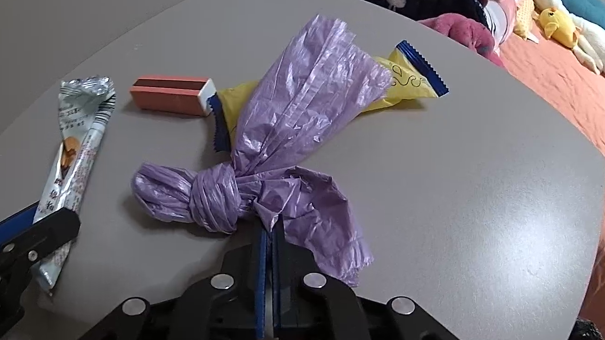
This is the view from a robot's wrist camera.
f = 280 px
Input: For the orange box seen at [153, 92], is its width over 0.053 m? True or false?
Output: false
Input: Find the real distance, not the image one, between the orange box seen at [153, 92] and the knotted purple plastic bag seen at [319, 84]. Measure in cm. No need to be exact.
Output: 12 cm
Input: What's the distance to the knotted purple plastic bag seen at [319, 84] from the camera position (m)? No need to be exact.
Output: 0.13 m
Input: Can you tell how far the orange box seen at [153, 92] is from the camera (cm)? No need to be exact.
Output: 18 cm
